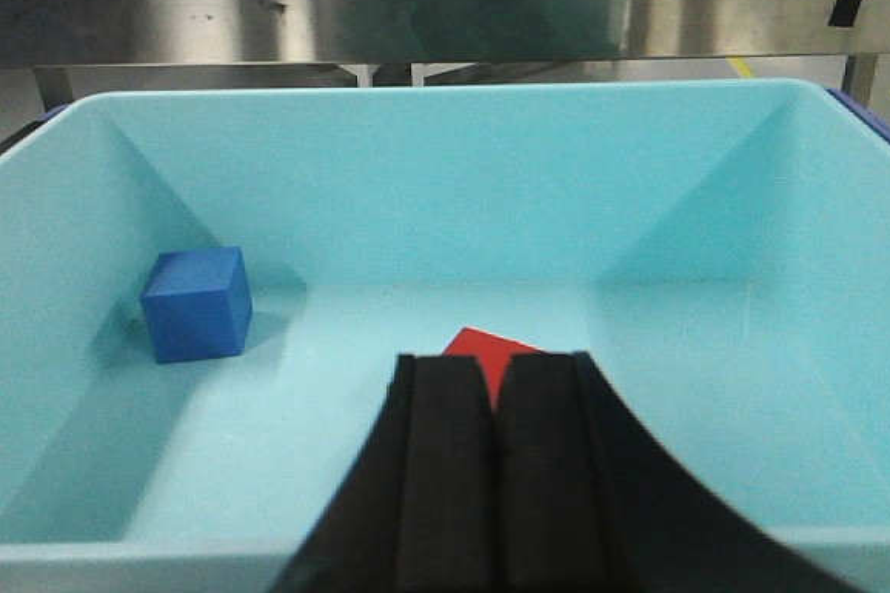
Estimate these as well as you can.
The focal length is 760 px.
To slide the light blue tub at (863, 241) to the horizontal centre of the photo, which way should it move, left or right?
1. left 2. right
=> 1
Suppose the picture is rotated 270 degrees clockwise. Is the light blue tub at (863, 241) then in the bottom or top half?
1. bottom 2. top
=> 2
